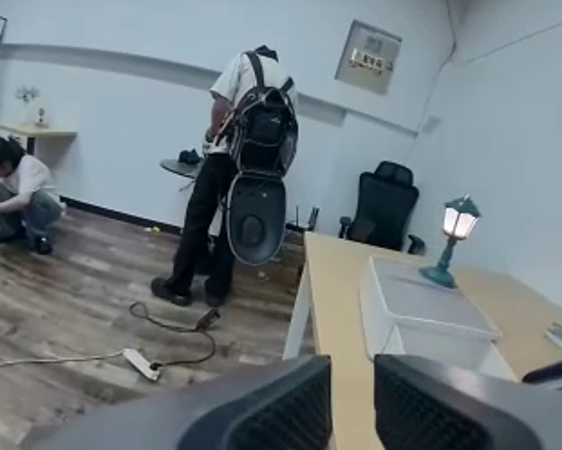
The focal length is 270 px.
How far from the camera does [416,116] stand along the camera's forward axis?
202.9 cm

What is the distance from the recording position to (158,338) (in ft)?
4.284

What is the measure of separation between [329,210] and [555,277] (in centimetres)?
175.7

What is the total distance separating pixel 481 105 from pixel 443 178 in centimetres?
58.7

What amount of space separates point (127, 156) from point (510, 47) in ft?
10.207

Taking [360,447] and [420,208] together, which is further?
[420,208]

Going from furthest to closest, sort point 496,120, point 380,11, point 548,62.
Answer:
point 380,11 → point 496,120 → point 548,62

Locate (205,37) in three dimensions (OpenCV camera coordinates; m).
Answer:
(-0.694, -1.536, 2.030)

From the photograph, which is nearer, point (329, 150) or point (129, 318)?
point (129, 318)

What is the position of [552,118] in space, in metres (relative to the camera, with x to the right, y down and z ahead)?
(1.256, -0.521, 0.836)

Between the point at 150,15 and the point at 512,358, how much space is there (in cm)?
308.7

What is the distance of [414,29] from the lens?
1833 mm

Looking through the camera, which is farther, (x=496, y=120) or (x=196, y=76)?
(x=196, y=76)

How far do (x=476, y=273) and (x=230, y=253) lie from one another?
52.98 inches

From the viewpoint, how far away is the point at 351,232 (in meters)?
2.153

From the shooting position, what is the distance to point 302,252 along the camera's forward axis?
2.208 m

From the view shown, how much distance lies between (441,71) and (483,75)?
56.5 centimetres

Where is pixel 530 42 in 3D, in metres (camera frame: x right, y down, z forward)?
(1.368, -1.081, 0.956)

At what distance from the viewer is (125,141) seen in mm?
2364

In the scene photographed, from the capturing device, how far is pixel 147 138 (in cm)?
234.5

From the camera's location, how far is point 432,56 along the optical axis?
1.871 meters

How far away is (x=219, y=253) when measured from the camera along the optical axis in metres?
1.699

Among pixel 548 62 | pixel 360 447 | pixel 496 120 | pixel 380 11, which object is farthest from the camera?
pixel 380 11
